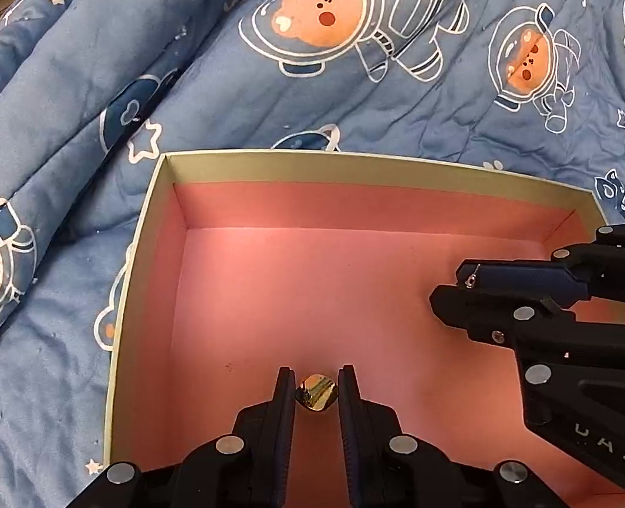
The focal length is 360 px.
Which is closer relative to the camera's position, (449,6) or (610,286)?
(610,286)

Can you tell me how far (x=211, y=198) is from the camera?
0.476 ft

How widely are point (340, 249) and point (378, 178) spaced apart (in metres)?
0.039

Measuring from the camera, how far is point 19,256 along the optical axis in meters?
0.114

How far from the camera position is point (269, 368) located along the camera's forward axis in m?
0.134

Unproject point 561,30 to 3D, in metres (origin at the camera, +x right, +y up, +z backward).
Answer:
(0.170, 0.161, -0.169)

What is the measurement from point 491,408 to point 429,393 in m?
0.031

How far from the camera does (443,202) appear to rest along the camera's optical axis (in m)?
0.152

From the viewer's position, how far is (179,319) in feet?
0.457

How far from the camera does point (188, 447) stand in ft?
0.375

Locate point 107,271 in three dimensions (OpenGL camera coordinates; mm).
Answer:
(-93, -6, -144)

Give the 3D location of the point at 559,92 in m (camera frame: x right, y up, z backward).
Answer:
(0.177, 0.122, -0.197)

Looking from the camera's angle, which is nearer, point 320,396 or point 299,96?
point 320,396

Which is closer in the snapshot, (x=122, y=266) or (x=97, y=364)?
(x=97, y=364)

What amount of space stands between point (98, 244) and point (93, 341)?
1.88 inches

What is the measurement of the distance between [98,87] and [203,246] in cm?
8.6

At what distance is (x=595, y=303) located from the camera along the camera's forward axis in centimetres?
13.4

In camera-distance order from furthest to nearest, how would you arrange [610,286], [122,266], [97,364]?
1. [122,266]
2. [97,364]
3. [610,286]

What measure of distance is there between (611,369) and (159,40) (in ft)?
0.634

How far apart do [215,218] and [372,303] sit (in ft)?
0.258

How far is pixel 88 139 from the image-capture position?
12.3cm

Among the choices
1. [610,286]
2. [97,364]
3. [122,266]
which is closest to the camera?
[610,286]

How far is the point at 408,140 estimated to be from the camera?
0.638ft
